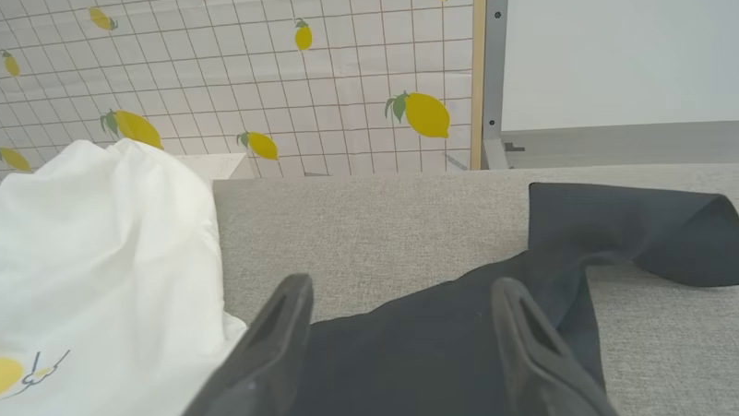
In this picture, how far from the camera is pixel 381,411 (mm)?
191 millimeters
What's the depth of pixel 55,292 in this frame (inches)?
10.9 inches
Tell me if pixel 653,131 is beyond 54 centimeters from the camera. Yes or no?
Yes
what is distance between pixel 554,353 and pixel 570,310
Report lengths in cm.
16.1 centimeters
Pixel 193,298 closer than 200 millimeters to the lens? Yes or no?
No
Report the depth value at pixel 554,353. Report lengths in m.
0.081 meters
